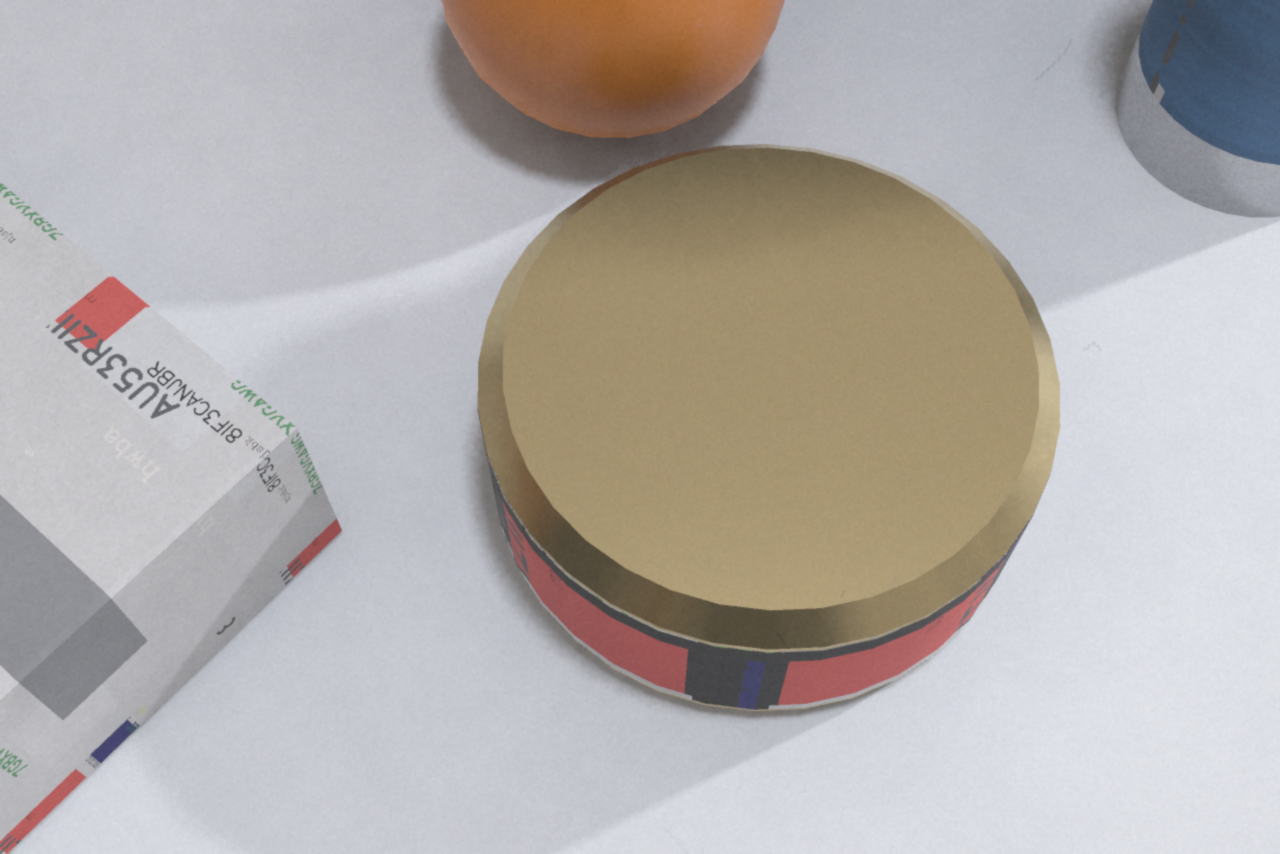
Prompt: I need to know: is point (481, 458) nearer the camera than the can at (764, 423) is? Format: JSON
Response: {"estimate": false}

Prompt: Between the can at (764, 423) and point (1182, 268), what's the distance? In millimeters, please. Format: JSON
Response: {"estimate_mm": 100}

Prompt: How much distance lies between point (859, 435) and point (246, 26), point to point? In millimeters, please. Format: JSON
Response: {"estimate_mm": 158}

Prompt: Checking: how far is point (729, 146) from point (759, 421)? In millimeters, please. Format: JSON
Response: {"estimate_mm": 51}

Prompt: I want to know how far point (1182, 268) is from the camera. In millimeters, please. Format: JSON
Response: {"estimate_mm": 259}

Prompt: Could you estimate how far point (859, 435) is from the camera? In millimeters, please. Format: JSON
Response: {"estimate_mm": 203}

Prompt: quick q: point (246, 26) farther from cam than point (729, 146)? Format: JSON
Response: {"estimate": true}

